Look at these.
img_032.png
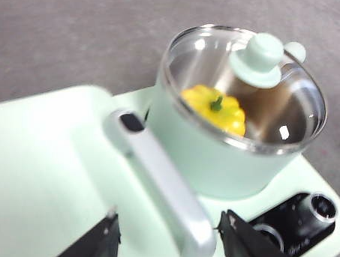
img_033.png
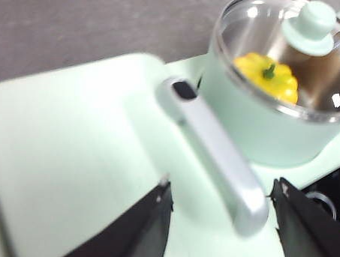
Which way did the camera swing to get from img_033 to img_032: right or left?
right
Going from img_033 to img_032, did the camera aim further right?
yes
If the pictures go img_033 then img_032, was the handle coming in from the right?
yes
